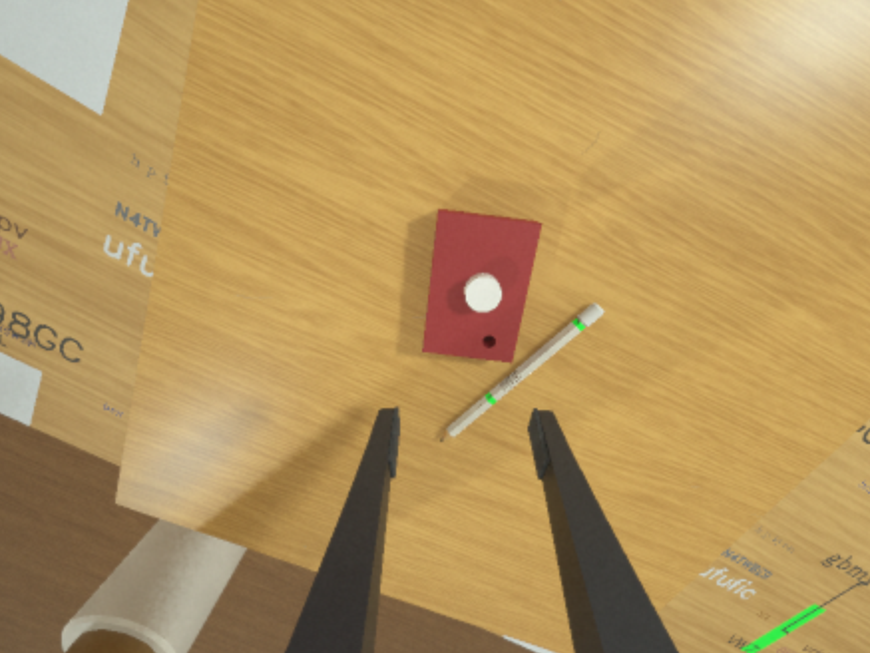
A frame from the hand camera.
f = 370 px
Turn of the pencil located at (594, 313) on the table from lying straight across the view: 47 deg
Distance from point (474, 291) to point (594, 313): 6.4 centimetres
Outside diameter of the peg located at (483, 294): 1.6 centimetres
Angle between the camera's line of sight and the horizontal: 69 deg
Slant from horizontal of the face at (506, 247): 0 deg
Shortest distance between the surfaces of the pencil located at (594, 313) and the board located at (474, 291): 0.9 centimetres
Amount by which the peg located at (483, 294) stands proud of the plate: 0.8 centimetres
